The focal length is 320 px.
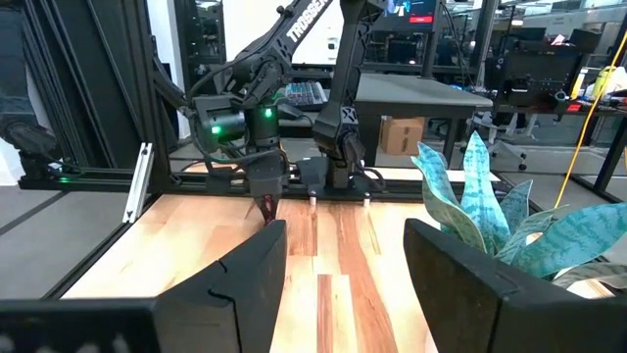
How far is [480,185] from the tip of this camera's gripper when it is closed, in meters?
0.242

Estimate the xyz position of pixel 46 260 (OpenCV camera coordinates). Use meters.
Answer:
(-0.388, 0.119, 0.447)

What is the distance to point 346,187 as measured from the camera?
2.116 feet

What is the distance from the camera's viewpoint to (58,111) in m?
2.297

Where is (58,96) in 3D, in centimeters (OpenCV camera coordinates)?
(-187.7, -57.8, 226.0)

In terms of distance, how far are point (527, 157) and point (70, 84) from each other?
423.9 cm

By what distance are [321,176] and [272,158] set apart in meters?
0.207

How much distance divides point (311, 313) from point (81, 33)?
284.5cm

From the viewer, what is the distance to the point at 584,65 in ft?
6.610

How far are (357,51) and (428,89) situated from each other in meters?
0.713

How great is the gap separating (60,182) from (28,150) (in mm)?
78

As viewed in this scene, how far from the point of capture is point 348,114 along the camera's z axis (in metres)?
0.590

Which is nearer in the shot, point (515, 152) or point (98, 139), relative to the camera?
point (98, 139)

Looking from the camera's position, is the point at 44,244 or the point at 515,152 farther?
the point at 515,152

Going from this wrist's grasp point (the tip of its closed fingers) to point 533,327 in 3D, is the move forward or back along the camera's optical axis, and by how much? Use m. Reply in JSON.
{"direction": "back", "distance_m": 0.058}

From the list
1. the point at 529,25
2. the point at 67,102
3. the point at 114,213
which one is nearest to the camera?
the point at 114,213

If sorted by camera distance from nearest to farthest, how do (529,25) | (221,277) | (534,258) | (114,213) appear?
(221,277) → (534,258) → (114,213) → (529,25)

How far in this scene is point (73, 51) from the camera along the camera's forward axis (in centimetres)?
223.8

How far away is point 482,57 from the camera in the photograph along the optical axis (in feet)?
11.136

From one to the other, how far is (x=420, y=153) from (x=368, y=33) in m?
0.326

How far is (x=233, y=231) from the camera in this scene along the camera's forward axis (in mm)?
530

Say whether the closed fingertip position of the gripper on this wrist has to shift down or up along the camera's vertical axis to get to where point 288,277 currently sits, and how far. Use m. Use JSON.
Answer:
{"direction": "down", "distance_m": 0.119}

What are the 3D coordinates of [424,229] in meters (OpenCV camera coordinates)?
(0.032, 0.016, 0.094)

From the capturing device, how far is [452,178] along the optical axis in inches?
29.58

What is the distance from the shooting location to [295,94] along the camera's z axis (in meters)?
1.140

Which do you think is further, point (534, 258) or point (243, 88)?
point (243, 88)

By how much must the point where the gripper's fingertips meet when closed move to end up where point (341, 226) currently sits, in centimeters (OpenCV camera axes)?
(2.9, 6.8, 44.8)
